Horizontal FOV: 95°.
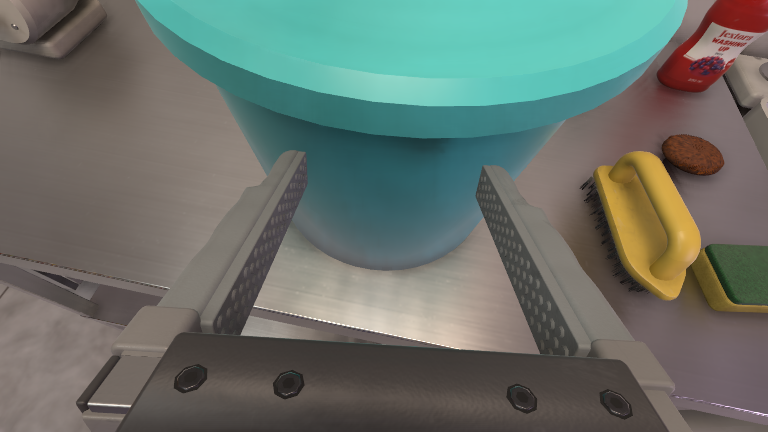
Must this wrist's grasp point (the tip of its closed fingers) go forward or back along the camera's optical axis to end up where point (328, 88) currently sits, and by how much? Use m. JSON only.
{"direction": "back", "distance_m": 0.036}

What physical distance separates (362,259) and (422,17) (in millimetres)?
238

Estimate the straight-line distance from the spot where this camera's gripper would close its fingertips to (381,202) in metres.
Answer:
0.064

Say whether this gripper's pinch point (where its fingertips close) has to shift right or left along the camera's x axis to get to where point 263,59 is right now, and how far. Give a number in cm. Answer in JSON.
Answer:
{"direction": "left", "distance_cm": 5.0}

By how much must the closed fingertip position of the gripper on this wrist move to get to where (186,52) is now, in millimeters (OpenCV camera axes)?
(-89, -50, -17)

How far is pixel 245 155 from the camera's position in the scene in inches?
17.41

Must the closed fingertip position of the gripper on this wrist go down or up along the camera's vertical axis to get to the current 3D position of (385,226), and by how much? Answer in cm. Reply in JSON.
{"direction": "down", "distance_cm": 2.8}

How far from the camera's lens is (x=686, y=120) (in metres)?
0.522

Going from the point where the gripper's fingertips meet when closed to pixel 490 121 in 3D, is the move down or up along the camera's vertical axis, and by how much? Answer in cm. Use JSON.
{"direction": "up", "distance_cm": 1.8}

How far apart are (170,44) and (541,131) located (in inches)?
7.47

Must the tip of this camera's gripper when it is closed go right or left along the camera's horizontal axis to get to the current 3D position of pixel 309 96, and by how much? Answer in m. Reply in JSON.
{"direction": "left", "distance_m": 0.033}

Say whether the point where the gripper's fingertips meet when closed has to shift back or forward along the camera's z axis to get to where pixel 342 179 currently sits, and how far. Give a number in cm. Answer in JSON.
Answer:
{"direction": "forward", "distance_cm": 4.5}

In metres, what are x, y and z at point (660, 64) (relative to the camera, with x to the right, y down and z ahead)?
(0.463, -0.253, 0.590)

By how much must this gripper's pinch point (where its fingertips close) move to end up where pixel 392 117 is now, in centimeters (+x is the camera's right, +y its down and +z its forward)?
(-0.1, -1.9, -3.0)

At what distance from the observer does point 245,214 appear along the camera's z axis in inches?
4.42

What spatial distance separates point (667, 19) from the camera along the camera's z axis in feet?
0.534

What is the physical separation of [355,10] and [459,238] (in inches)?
9.54

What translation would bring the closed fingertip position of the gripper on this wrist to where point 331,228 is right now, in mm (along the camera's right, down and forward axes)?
(-48, 30, 126)

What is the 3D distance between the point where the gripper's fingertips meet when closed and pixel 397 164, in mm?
24

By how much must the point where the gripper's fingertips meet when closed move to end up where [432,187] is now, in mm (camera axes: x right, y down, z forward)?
(25, 2, 46)
